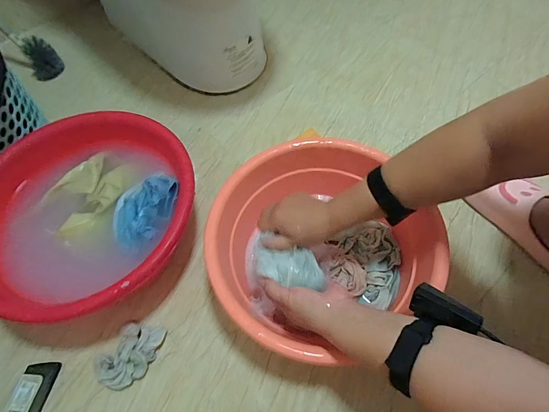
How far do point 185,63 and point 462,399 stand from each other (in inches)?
29.36

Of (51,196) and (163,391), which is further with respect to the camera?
(51,196)

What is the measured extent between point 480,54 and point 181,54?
728 mm

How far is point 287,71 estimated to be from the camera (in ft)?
2.697

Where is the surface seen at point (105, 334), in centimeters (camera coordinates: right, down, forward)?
(-27.3, 20.9, 53.1)

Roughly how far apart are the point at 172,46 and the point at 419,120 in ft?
1.819

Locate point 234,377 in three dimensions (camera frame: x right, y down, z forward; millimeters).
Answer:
(-60, 258, 494)

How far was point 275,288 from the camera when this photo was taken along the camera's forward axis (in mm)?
430

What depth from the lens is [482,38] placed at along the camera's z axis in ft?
2.814

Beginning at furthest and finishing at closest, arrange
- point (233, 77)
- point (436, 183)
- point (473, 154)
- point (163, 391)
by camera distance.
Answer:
point (233, 77), point (163, 391), point (436, 183), point (473, 154)

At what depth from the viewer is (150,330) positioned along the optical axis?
52.6 cm

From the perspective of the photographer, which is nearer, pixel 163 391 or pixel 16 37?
pixel 163 391

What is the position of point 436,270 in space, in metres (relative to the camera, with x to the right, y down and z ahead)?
(0.225, 0.090, 0.455)

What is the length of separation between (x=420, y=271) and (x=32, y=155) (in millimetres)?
673

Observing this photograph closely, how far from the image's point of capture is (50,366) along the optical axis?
50.4 centimetres

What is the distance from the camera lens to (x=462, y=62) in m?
0.803

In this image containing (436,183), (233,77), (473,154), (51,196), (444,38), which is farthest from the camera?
(444,38)

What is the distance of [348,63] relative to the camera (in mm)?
825

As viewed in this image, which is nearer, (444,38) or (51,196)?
(51,196)

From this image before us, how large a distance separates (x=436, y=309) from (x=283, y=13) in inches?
33.47

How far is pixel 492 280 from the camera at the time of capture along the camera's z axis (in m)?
0.558

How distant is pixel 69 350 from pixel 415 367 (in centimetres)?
51.7

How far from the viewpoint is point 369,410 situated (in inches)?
18.84
